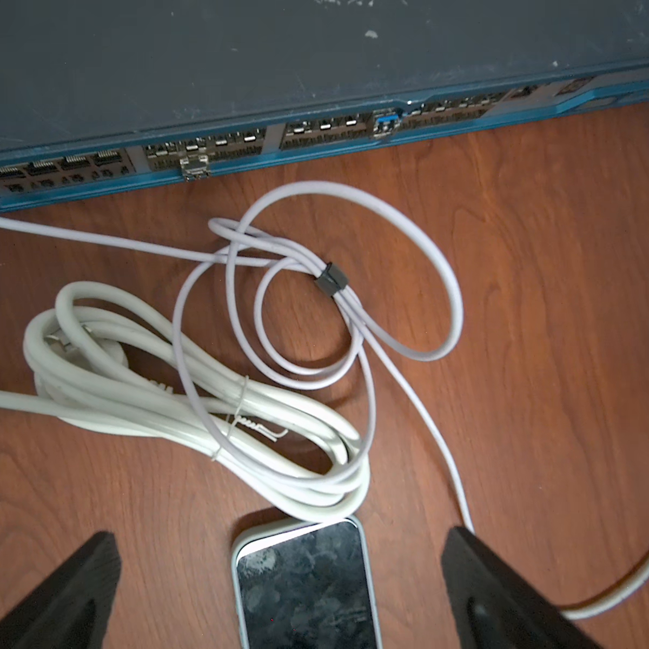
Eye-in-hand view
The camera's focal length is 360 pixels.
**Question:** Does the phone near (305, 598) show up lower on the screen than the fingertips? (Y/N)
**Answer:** Y.

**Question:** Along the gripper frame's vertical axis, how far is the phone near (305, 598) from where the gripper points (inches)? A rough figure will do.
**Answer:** 5 in down.

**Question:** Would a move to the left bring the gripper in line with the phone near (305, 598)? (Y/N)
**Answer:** N.

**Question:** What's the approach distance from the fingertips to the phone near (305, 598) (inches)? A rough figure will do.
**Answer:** About 2 in.

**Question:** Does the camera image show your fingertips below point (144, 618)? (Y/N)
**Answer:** N.

